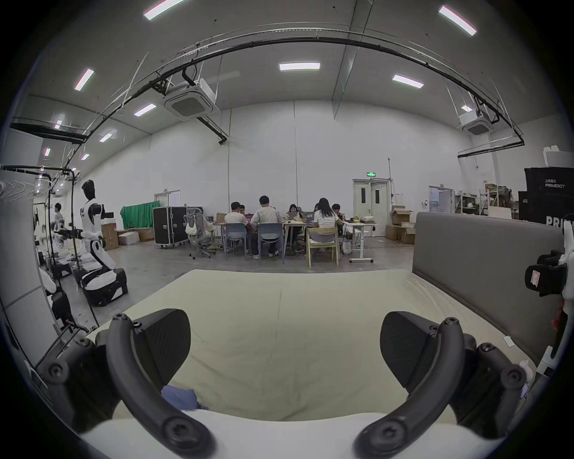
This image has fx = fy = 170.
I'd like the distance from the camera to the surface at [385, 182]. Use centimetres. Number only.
573.5
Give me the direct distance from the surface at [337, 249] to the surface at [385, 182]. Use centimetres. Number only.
453.4
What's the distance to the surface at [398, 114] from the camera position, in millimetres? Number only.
5213
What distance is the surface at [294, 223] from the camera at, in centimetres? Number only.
370.0
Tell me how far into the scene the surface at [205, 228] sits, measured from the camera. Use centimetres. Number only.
358.7
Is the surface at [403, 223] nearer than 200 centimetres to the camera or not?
No
